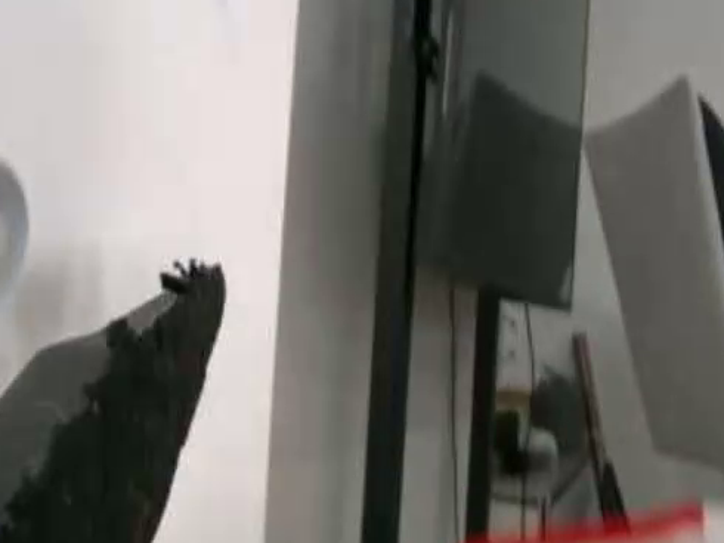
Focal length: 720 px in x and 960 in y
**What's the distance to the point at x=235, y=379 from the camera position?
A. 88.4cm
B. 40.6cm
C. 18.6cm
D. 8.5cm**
A

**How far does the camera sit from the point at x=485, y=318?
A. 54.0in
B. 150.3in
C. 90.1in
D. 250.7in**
A

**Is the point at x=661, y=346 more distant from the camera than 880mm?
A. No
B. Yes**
B

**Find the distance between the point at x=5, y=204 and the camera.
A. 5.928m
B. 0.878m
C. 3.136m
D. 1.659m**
B

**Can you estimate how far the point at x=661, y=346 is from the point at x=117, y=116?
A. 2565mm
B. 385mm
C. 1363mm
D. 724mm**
C

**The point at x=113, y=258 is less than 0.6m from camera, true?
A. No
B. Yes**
A

